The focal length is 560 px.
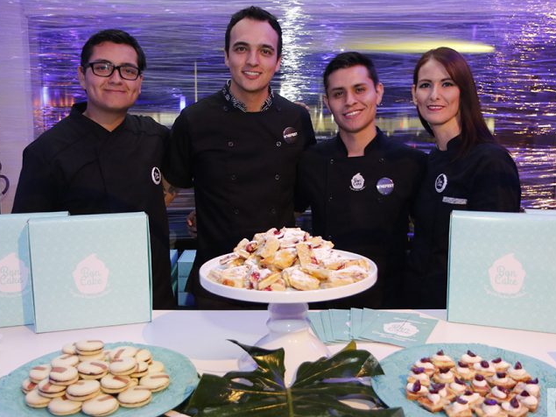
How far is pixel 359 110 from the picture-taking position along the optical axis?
2.29 metres

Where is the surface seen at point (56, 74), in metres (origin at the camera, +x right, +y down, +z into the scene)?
(-1.28, -0.78, 3.28)

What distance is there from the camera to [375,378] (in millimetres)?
1137

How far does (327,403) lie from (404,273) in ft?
4.13

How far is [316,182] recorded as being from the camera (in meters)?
2.38

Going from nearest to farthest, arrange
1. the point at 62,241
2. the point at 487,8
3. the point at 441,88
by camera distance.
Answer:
the point at 62,241 → the point at 441,88 → the point at 487,8

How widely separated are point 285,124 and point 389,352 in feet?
4.48

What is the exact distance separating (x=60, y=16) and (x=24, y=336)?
92.7 inches

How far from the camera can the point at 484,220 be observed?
1.49 meters

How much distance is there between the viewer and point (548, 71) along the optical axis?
3194mm

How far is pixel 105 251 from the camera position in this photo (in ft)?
4.91

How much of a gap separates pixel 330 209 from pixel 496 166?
26.6 inches

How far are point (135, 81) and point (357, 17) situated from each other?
152 cm

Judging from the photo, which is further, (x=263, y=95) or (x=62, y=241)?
(x=263, y=95)

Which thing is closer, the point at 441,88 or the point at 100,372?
the point at 100,372

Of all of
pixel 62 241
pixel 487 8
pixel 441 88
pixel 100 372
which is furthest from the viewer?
pixel 487 8

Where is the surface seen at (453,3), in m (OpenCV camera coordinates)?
(0.99, -1.15, 3.18)

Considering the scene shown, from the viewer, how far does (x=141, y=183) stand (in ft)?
7.46

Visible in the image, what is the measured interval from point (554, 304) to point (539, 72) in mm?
2174

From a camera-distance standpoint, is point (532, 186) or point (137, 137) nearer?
point (137, 137)

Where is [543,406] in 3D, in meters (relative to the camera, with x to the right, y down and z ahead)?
(0.49, 0.37, 1.03)

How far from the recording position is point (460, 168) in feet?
6.63

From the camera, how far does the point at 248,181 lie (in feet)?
7.91
